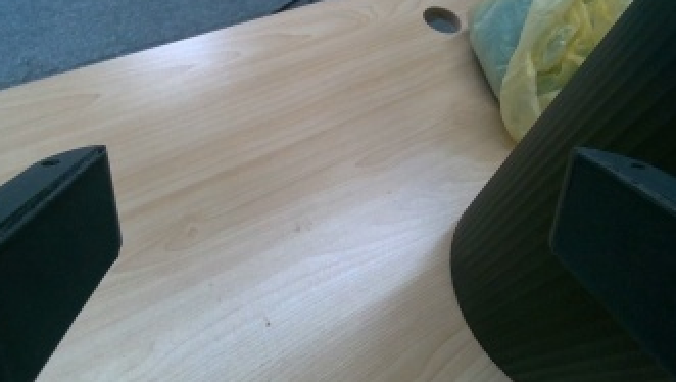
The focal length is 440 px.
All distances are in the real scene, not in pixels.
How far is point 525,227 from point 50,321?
263 mm

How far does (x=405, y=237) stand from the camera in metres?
0.379

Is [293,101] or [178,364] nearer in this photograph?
[178,364]

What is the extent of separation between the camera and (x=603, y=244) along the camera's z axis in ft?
0.272

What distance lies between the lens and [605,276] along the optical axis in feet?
0.275

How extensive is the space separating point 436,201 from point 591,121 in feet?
0.625

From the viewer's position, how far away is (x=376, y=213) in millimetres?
385

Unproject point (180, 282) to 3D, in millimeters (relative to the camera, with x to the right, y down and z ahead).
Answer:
(-115, 67, 320)

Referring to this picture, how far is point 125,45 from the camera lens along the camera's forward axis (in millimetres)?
1235

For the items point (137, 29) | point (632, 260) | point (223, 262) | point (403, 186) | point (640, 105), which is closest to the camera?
point (632, 260)

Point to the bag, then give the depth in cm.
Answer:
[562, 11], 38.6 cm

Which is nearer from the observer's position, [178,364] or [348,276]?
[178,364]

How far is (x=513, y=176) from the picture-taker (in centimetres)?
30.0

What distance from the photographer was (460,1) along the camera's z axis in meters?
0.575

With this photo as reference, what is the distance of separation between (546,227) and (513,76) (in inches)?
8.00

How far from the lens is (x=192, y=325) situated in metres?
0.306

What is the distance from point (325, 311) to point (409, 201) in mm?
127

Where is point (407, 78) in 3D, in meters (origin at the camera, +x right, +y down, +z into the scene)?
(0.074, -0.122, 0.480)
